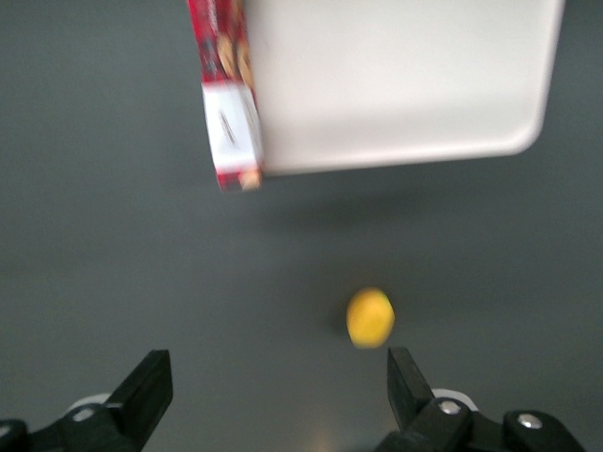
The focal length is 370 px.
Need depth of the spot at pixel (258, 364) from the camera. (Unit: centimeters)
I'd say 53.2 centimeters.
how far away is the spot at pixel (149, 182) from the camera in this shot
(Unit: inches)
I'd estimate 16.6 inches.
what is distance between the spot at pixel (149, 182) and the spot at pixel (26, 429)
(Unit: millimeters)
It's about 348 millimeters.
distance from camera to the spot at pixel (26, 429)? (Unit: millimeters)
About 103 millimeters from the camera.
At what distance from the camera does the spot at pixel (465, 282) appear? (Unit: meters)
I'd estimate 0.502 meters.
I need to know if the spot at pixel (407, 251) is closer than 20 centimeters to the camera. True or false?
false
